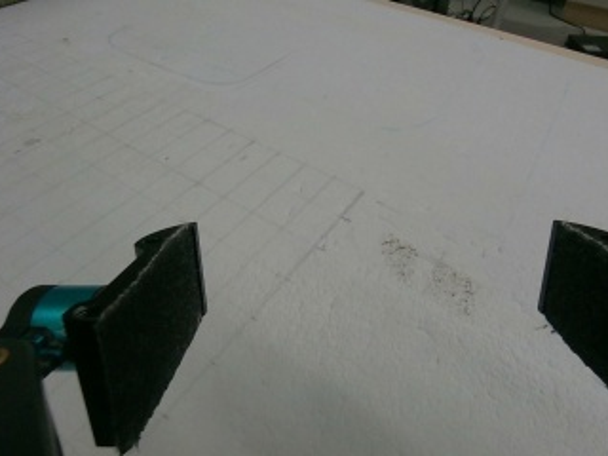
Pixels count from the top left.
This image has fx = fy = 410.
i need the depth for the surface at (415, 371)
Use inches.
around 6.2 inches
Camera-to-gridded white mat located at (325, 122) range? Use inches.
around 10.7 inches
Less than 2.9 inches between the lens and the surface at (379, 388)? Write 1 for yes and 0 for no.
0
